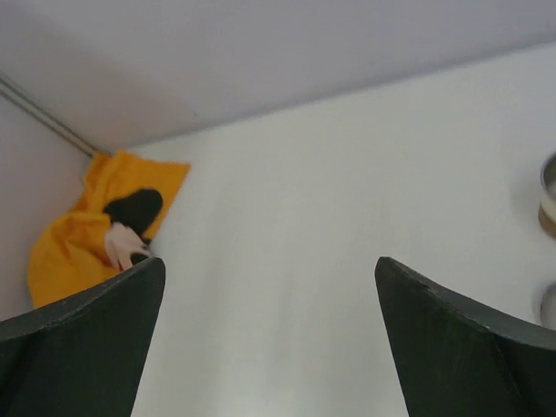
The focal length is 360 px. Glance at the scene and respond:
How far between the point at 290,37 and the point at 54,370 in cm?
56.7

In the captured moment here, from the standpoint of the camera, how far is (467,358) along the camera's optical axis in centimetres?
7.9

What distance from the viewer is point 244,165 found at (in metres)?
0.645

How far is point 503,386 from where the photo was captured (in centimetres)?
6.7

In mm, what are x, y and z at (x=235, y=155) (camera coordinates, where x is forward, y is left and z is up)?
(671, 79, 99)

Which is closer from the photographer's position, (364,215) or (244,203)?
(364,215)

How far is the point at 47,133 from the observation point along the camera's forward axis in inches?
32.13

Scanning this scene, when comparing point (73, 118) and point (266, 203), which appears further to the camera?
point (73, 118)

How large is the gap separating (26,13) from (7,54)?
0.451ft

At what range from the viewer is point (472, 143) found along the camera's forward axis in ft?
1.521

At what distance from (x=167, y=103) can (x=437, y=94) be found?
1.656 ft

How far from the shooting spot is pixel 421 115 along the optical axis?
1.716ft

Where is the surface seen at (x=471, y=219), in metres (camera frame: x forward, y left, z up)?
(0.416, -0.227, -0.013)

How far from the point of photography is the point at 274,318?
18.24 inches

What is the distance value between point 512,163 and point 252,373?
1.345ft

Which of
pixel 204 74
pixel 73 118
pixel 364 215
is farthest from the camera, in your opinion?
pixel 73 118

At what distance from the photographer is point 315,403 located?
0.389 m
